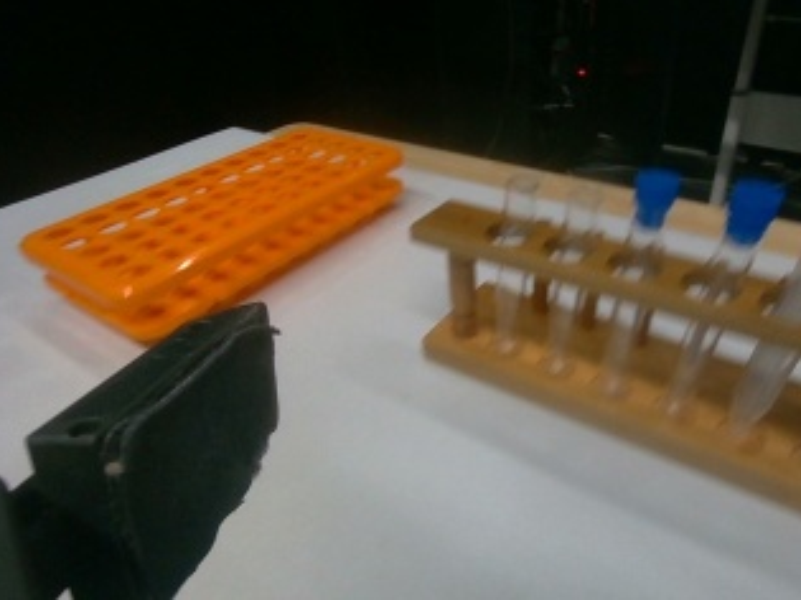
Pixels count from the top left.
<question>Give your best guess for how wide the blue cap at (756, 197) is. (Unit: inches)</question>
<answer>0.6in</answer>
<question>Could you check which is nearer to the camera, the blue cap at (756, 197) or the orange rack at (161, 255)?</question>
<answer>The blue cap</answer>
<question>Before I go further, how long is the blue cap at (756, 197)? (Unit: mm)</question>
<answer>23mm</answer>
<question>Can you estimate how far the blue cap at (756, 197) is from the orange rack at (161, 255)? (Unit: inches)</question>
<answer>12.5in</answer>
